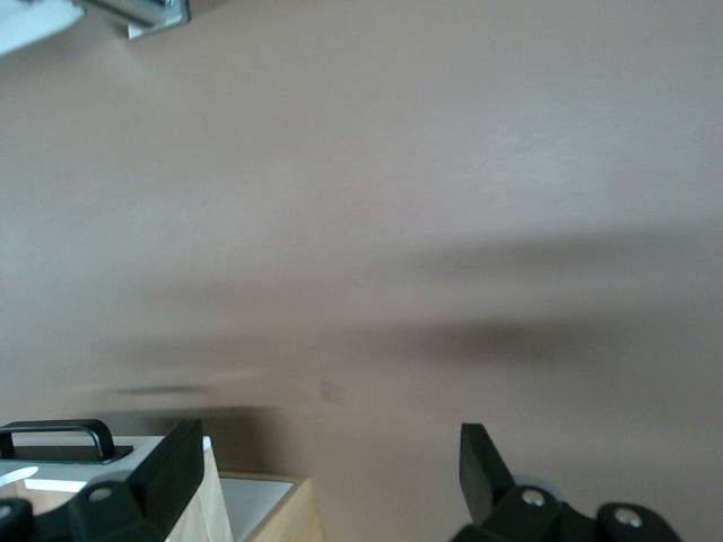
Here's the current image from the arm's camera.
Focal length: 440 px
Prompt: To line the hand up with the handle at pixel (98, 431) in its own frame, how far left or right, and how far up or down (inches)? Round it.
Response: 9 left; 4 down

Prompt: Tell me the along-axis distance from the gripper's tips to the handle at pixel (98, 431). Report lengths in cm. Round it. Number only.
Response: 22

